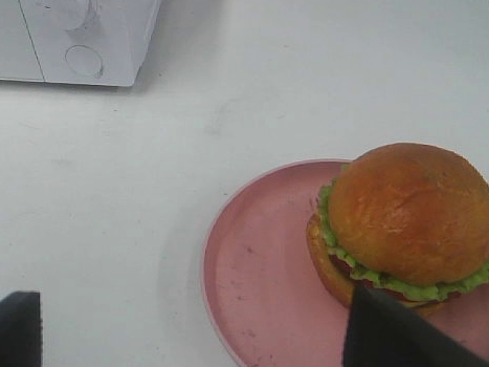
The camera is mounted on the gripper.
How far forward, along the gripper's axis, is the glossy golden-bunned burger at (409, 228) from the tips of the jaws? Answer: 0.183 m.
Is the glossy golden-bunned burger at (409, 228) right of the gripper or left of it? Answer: Right.
